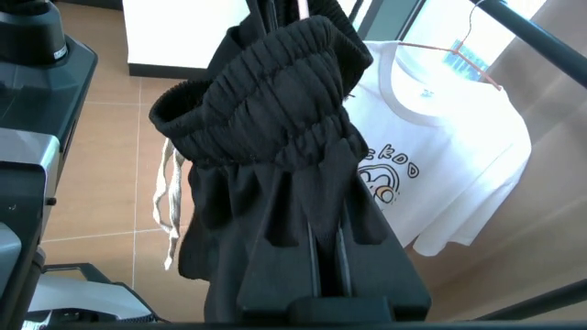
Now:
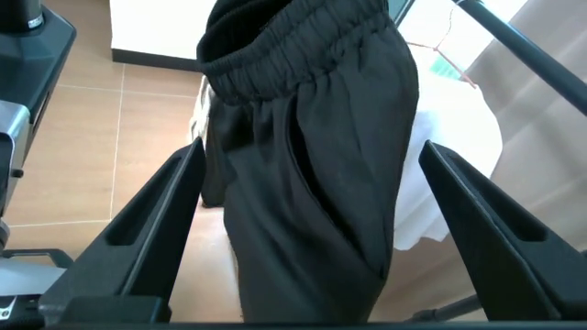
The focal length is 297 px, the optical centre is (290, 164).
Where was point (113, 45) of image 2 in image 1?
[129, 60]
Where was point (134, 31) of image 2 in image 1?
[150, 46]
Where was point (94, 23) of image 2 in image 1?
[111, 40]
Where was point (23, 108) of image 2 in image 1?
[53, 138]
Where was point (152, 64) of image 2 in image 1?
[168, 76]
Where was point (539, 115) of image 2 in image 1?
[570, 114]
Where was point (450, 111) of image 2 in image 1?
[473, 114]
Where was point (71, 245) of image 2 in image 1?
[98, 258]
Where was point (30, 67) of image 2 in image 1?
[57, 97]
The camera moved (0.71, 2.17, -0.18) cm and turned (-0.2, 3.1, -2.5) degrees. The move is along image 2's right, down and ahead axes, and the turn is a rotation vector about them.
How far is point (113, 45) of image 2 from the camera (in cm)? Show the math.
Match in image 1: (129, 60)
Lens distortion: small
With the camera's turn undone = (129, 60) rotated by (0.2, -3.1, 2.5) degrees = (112, 48)
Disparity in y = 48 − 45 = 3 px, too small to triangulate
Estimated depth ≈ 178.7 cm
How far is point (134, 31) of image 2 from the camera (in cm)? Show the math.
Match in image 1: (150, 46)
Lens distortion: small
With the camera's turn undone = (150, 46) rotated by (0.2, -3.1, 2.5) degrees = (135, 35)
Disparity in y = 35 − 31 = 4 px, too small to triangulate
Estimated depth ≈ 177.8 cm
